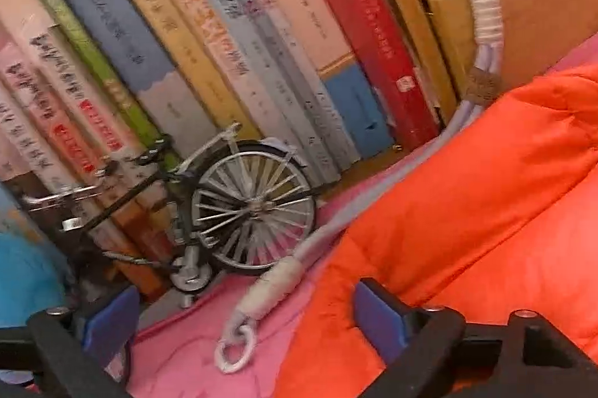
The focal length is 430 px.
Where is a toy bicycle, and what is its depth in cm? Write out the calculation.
Pixel: (241, 202)
Edges: (99, 254), (300, 165)
Size in the image = √((300 - 99)² + (254 - 165)²) = 220 px
Physical size ≈ 11.5 cm
Distance = focal length · physical size / size in the image = 430 · 11.5 / 220 = 22.5 cm
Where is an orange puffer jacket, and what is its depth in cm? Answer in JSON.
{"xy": [555, 207], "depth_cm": 10.7}
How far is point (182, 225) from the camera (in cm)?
21.9
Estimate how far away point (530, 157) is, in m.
0.125
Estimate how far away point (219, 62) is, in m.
0.224
